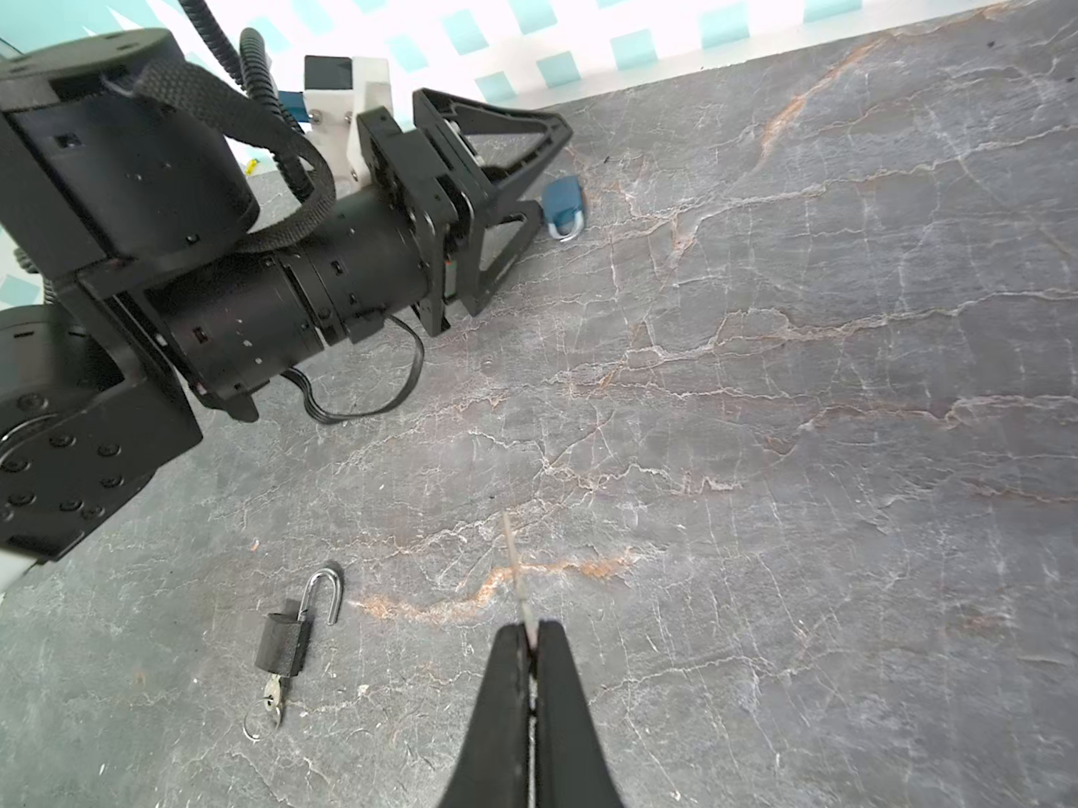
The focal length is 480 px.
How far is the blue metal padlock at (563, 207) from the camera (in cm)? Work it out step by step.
Actual span ≈ 3.8 cm
Edge pixels: (557, 179), (571, 239)
Span in pixels = sqrt((571 - 557)^2 + (239 - 179)^2) = 62 px
Distance from the camera = focal length * actual span / span in pixels = 480 * 3.8 / 62 = 29.4 cm
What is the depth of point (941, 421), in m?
0.184
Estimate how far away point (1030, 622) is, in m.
0.157
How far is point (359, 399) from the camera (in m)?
0.344
